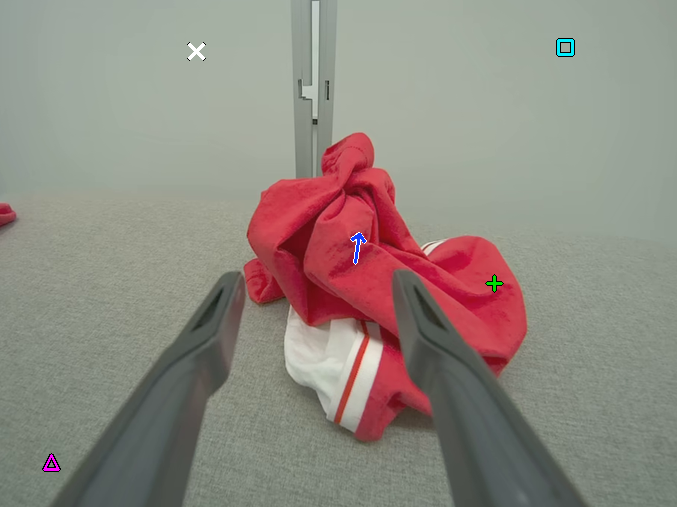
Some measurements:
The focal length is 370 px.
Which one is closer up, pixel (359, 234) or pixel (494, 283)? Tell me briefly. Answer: Comparing pixel (359, 234) with pixel (494, 283), the nearer to the camera is pixel (359, 234).
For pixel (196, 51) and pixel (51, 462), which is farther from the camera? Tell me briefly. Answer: Between pixel (196, 51) and pixel (51, 462), the greater distance from the camera belongs to pixel (196, 51).
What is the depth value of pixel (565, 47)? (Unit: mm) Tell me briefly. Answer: Pixel (565, 47) appears at a camera distance of 647 millimeters.
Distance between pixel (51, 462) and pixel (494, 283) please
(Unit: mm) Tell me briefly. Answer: Measured in 3D, the distance from pixel (51, 462) to pixel (494, 283) is 303 millimeters.
